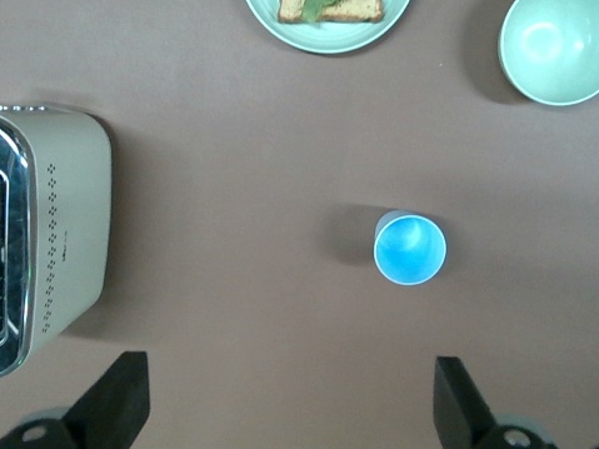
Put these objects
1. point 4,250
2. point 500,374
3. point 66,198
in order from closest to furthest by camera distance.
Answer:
point 4,250 → point 66,198 → point 500,374

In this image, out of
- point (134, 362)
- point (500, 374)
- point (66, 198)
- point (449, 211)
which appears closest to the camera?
point (134, 362)

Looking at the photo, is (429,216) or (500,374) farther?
(500,374)

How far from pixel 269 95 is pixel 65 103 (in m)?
0.245

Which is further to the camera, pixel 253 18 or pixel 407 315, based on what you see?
pixel 407 315

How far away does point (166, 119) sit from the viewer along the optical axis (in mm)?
582

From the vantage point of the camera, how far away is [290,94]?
0.566 metres

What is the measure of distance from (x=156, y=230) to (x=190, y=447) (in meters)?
0.305

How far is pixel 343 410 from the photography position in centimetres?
65.7

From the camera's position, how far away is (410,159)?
576mm

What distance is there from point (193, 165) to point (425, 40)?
31.3 cm

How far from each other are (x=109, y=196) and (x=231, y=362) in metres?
0.262

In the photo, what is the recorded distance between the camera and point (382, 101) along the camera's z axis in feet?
1.846

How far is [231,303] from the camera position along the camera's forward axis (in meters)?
0.631

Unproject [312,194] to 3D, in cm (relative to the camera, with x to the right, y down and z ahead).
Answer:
(1.6, -3.7, 59.3)

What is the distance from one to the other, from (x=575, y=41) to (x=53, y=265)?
0.604m

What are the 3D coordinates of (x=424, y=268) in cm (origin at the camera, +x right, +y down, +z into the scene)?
(14.0, 4.9, 53.9)

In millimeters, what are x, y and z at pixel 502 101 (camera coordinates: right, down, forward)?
(239, -145, 554)

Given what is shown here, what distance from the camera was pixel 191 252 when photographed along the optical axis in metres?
0.618

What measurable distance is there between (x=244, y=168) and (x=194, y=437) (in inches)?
14.77

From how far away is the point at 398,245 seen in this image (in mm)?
586

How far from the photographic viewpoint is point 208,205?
603 millimetres

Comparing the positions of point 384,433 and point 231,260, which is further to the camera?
point 384,433
